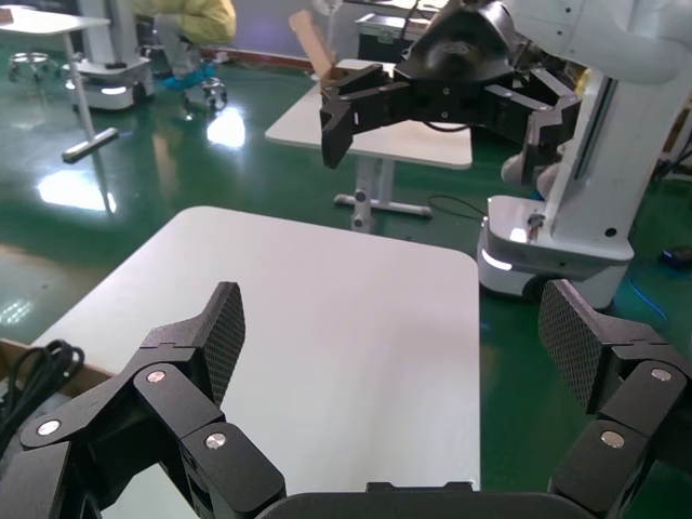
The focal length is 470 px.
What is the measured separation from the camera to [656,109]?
155.6cm

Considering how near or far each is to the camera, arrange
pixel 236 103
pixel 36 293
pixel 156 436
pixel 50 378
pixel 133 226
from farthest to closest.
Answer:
pixel 236 103 → pixel 133 226 → pixel 36 293 → pixel 50 378 → pixel 156 436

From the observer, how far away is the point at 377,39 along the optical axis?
11.186 ft

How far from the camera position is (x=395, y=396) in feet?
1.940

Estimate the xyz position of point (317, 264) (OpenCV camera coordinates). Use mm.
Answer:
(-50, 9, 830)

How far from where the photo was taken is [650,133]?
63.17 inches

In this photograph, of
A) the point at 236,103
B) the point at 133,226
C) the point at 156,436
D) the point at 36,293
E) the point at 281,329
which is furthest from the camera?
the point at 236,103

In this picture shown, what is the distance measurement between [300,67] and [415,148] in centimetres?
452.2

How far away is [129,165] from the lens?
3.037 m

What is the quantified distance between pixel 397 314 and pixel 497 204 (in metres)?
1.590

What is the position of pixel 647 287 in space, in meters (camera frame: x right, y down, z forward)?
(1.576, 0.144, 2.404)

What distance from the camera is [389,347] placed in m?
0.666

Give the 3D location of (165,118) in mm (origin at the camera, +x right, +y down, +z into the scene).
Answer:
(-1453, -1141, 3838)

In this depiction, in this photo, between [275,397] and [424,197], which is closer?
[275,397]

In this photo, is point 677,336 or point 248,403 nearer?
point 248,403

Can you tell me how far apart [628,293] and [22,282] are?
2834 millimetres

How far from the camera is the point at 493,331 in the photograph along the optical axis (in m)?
1.998

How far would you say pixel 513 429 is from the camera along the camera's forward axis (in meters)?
1.592

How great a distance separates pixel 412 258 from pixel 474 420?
1.165ft

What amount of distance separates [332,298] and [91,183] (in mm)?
2575

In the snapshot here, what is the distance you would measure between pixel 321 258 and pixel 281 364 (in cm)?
26.2

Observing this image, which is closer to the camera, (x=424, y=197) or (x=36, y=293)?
(x=36, y=293)

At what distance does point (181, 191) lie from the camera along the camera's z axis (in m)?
2.780
